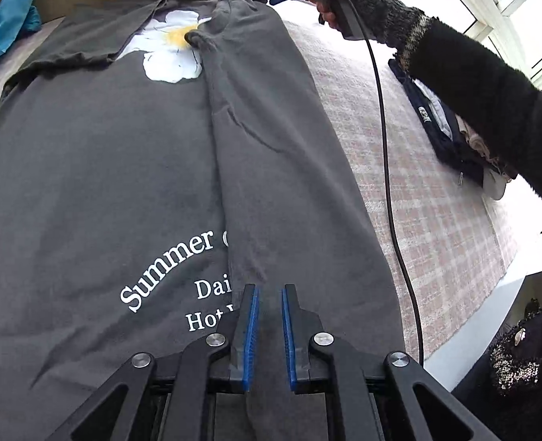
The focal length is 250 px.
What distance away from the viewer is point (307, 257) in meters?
0.167

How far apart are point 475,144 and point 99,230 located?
1.515 feet

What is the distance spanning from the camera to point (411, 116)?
326 mm

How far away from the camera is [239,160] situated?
17.4cm

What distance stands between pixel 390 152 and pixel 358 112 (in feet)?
0.207

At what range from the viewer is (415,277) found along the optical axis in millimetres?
210

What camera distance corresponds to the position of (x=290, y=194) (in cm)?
17.9

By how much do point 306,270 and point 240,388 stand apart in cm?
10.8

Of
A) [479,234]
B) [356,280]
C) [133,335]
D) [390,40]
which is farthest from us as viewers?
[479,234]

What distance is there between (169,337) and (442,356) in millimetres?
271

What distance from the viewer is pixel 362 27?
220 mm

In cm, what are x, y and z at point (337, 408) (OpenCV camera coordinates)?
(1.6, 4.6, 4.6)

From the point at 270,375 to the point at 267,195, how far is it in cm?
12.1

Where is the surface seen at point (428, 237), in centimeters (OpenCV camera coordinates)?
(17.7, 1.9, 23.6)

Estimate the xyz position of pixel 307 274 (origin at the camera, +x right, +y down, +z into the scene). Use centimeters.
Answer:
(2.4, 3.7, 16.2)

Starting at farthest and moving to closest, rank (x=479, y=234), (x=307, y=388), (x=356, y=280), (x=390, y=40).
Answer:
(x=479, y=234) → (x=390, y=40) → (x=356, y=280) → (x=307, y=388)

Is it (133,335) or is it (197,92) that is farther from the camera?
(197,92)

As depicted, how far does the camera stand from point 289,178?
0.184 metres

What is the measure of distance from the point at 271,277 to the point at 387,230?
13.0 cm

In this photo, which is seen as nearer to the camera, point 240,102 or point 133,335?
point 133,335

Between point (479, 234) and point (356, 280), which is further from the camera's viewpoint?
point (479, 234)

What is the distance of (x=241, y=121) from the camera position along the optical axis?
18.8cm

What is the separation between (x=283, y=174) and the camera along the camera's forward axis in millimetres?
183
